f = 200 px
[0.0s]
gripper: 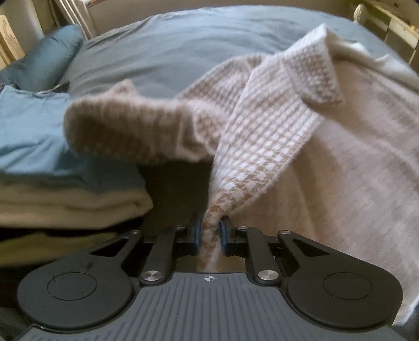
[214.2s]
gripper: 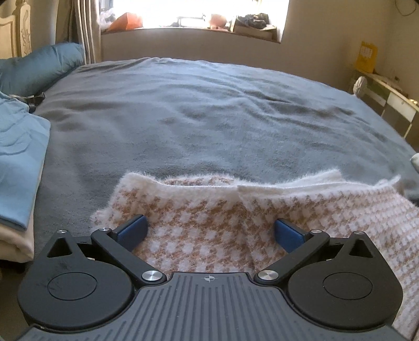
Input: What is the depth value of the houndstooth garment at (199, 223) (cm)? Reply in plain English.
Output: 12.9 cm from the camera.
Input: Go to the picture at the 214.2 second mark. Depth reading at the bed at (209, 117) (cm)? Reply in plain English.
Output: The depth is 33.4 cm.
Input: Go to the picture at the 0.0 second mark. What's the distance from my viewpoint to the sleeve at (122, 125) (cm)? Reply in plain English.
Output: About 15.2 cm.
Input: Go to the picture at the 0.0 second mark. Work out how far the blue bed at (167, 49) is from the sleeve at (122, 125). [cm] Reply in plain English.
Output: approx 37.7 cm
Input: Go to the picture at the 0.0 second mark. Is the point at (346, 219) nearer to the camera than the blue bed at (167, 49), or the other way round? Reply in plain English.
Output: Closer: the point at (346, 219)
